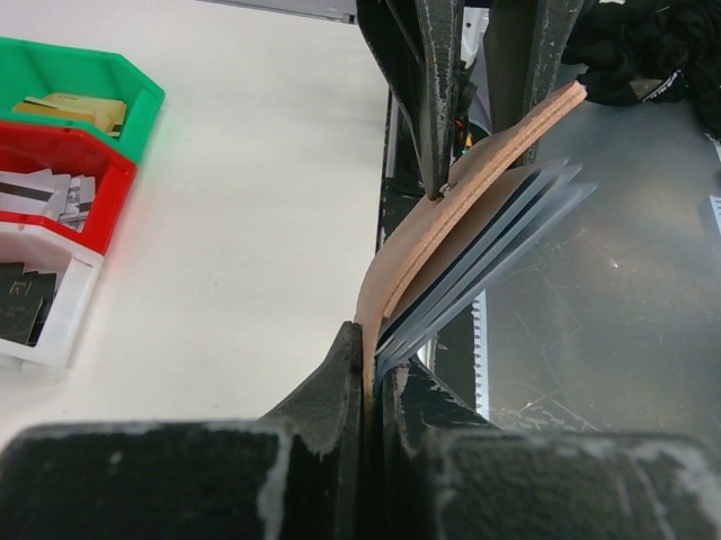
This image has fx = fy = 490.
I'd like to know which is nearer the camera: the point at x=268, y=406 or the point at x=135, y=192. Answer in a sentence. -> Comparing the point at x=268, y=406 and the point at x=135, y=192, the smaller distance from the camera belongs to the point at x=268, y=406.
i need the depth for the point at x=123, y=267
Answer in a sentence. -> The distance between the lens and the point at x=123, y=267 is 21.1 in.
Let me know the depth of the point at x=176, y=143. Answer in a sentence. -> From where the picture was taken, the point at x=176, y=143 is about 24.4 in away.
depth from camera for the point at x=394, y=91
Answer in a sentence. -> Seen from the camera, the point at x=394, y=91 lies at a depth of 6.4 in.
Give the 3D distance separating the point at x=394, y=91 and the point at x=268, y=406. Answer in a sentence. -> A string stretched from the point at x=394, y=91 to the point at x=268, y=406 would measure 15.3 in.
